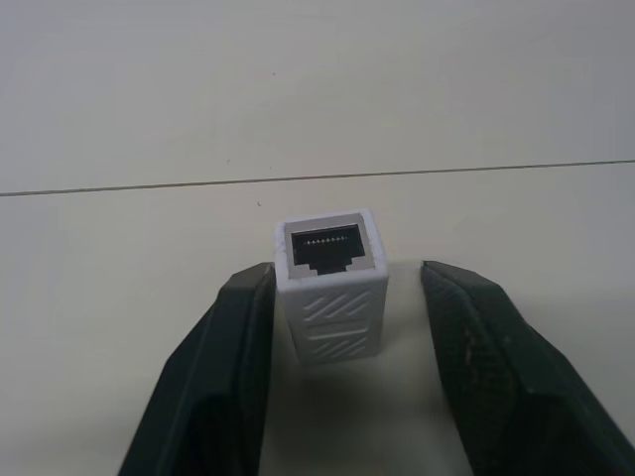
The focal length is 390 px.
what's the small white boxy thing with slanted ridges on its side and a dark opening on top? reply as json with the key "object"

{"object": "ethernet coupler"}

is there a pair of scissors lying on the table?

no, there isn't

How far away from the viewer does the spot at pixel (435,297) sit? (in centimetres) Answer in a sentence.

The depth is 9.2 cm.

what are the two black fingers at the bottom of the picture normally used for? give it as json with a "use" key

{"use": "gripping and holding objects"}

